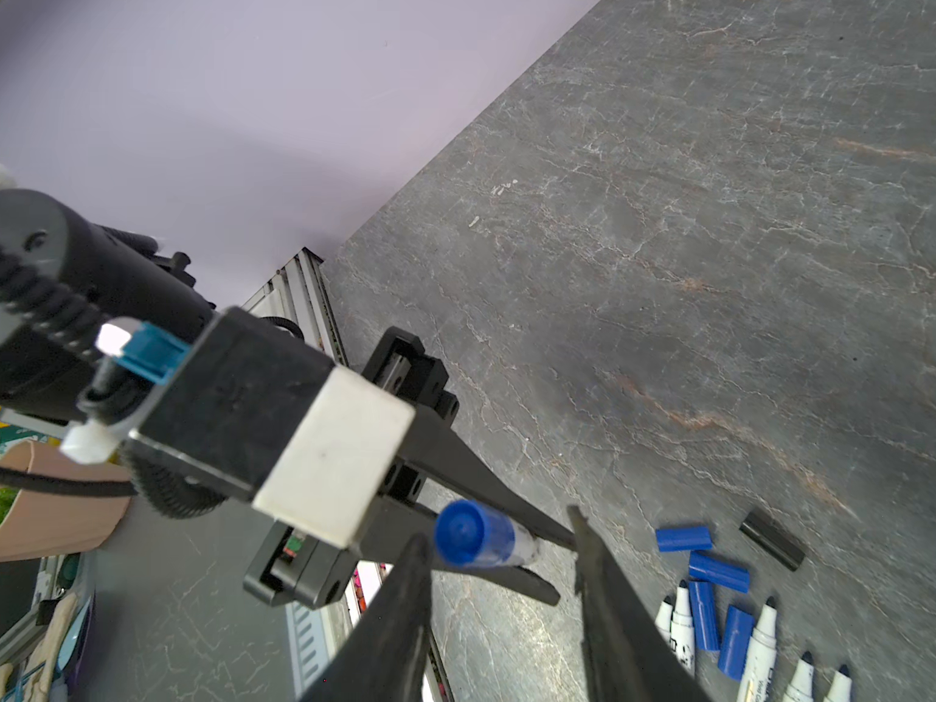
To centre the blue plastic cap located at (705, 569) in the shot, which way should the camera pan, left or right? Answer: Right
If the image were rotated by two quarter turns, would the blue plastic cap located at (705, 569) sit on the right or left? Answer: Left
